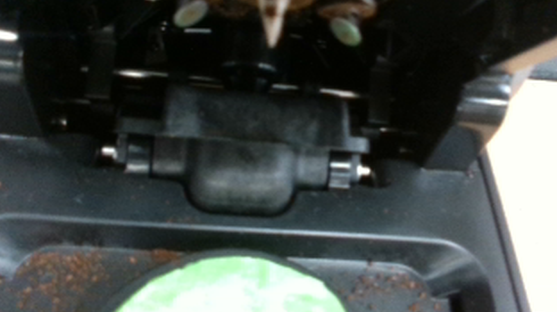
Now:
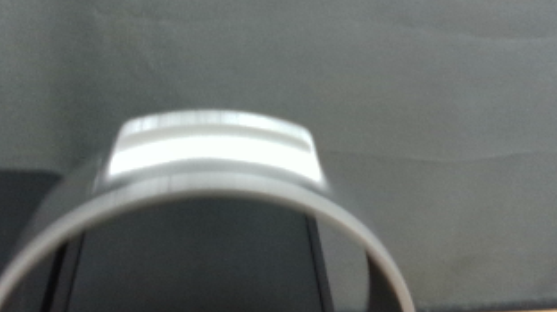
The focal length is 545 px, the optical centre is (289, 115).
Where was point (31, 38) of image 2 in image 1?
out of view
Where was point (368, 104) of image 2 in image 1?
out of view
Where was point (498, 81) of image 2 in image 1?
out of view
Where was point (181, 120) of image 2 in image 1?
out of view
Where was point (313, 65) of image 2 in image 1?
out of view
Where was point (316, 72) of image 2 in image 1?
out of view
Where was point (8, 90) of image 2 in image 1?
out of view
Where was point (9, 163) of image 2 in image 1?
out of view
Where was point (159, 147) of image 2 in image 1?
out of view
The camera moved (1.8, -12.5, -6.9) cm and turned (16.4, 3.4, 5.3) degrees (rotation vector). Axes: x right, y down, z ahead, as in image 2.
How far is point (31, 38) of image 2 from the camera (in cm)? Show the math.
Same point in image 1: out of view, so can't triangulate
Depth by eye: about 39.7 cm
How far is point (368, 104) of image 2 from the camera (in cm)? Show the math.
Same point in image 1: out of view, so can't triangulate
Depth by eye: about 48.5 cm
